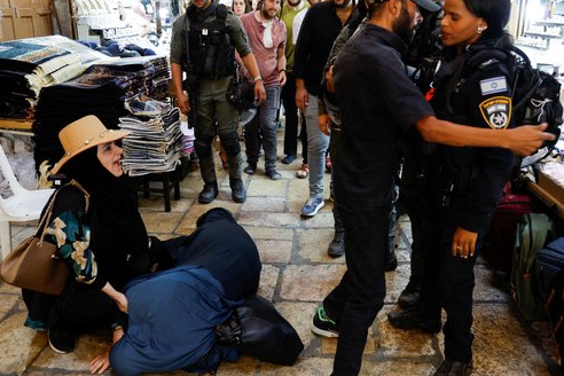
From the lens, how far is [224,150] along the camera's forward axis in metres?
4.90

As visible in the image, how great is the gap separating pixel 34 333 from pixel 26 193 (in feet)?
3.64

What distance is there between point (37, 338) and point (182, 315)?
0.92 m

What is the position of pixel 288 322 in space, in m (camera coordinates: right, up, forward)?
(0.03, -0.70, 2.62)

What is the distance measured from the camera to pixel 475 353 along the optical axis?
8.41 feet

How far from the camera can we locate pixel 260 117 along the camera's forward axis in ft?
16.7

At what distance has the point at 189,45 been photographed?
13.8 ft

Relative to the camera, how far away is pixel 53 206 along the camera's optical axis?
7.53 ft

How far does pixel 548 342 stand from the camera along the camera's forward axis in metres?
2.63

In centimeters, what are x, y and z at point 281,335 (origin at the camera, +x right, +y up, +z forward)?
(0, -72, 246)

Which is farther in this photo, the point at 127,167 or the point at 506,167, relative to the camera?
the point at 127,167

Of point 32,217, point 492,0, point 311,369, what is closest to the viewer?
point 492,0

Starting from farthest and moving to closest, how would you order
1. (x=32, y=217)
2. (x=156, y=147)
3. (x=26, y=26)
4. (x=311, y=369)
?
1. (x=26, y=26)
2. (x=156, y=147)
3. (x=32, y=217)
4. (x=311, y=369)

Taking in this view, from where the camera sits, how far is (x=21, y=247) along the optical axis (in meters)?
2.36

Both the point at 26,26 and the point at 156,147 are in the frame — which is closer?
the point at 156,147

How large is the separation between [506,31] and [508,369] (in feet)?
5.29

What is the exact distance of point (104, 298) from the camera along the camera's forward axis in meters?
2.55

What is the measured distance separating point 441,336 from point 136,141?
111 inches

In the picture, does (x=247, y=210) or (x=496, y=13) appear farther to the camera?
(x=247, y=210)

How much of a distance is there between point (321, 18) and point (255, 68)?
1.07m

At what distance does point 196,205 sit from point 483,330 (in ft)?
8.95

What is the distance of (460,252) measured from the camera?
2.04 m

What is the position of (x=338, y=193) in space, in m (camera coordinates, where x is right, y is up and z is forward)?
(0.22, -0.02, 1.95)
